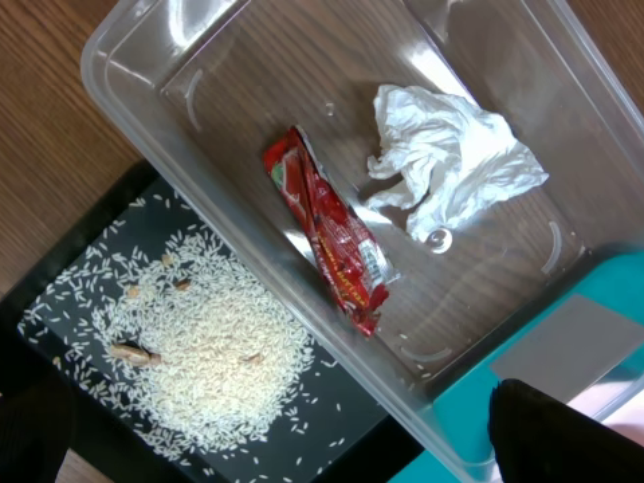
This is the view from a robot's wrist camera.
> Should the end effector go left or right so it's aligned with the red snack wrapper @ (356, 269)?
right
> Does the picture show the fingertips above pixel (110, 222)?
no
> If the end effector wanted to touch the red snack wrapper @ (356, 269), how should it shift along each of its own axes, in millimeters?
47 right / 70 down / 180 forward
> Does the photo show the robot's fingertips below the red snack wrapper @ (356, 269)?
yes
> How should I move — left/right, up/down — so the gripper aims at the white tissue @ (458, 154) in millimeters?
97 right / 9 up
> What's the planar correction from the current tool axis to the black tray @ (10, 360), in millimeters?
188 left / 130 down
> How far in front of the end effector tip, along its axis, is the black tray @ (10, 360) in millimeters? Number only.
159
